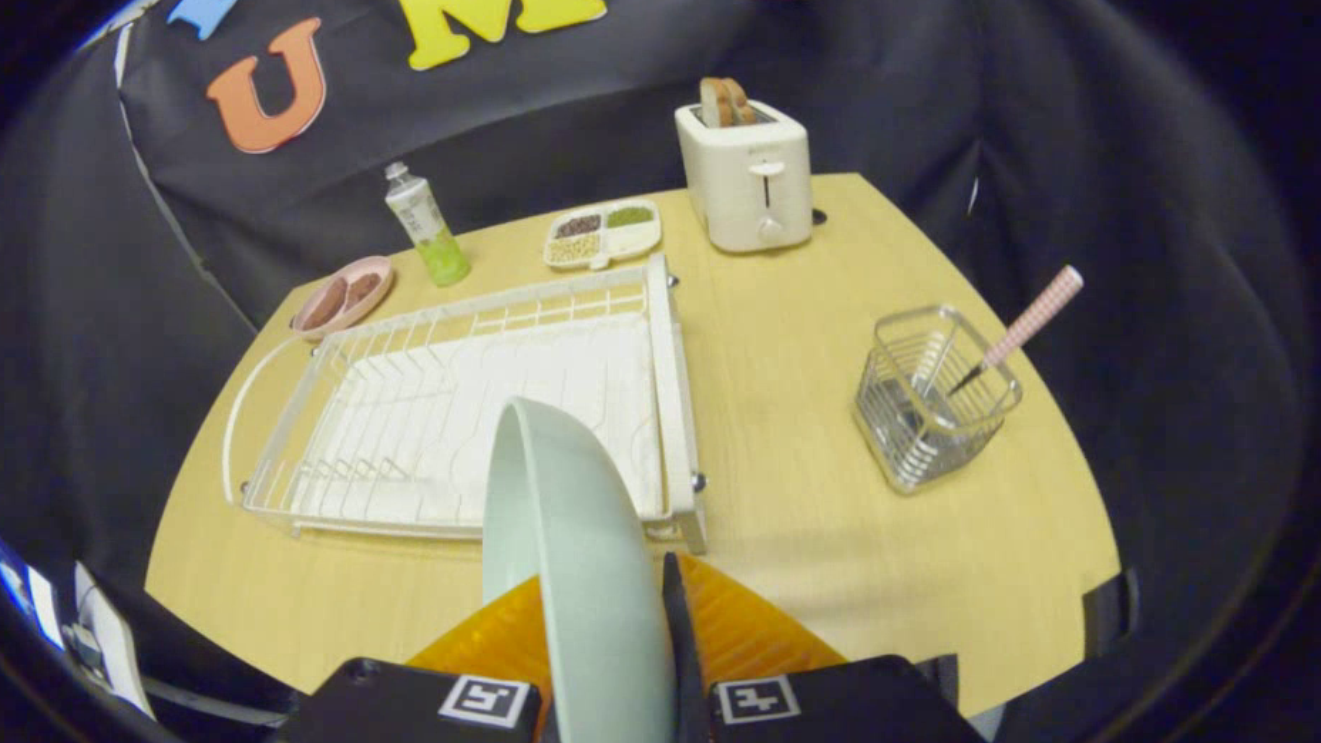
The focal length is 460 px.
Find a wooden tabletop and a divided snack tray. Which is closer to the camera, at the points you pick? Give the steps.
Wooden tabletop: pixel (790, 456), depth ≈ 32.3 cm
Divided snack tray: pixel (602, 235), depth ≈ 61.0 cm
Depths: 32.3 < 61.0
Closer: wooden tabletop
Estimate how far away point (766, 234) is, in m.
0.48
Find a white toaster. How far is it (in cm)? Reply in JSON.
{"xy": [746, 175], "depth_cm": 42.7}
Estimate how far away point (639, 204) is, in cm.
66.8
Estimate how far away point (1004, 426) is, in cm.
28.8
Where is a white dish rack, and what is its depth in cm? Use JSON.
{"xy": [463, 406], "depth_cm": 42.5}
